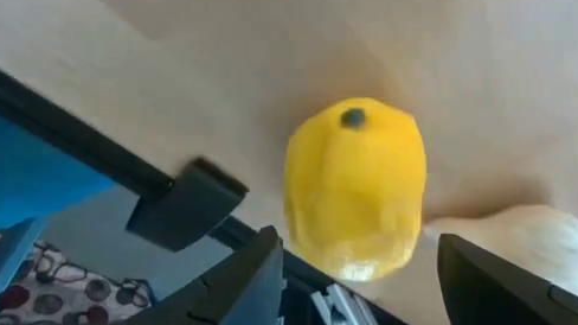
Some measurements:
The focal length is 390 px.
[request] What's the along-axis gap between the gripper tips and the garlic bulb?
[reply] 0.033 m
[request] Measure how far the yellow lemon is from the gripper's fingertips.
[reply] 0.019 m
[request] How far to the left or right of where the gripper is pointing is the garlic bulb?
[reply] right: 0.065 m
